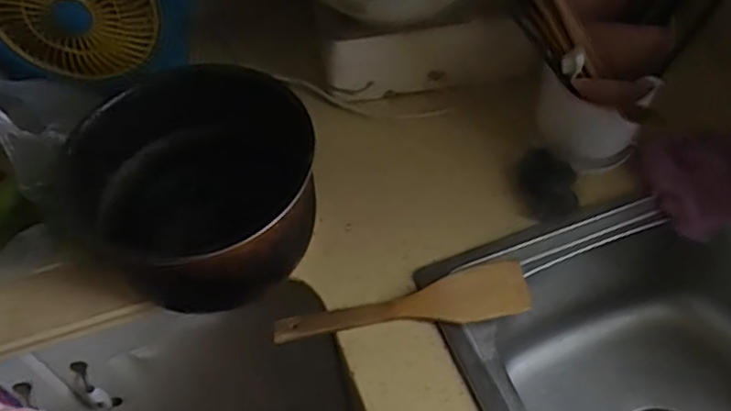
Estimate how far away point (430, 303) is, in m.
0.605
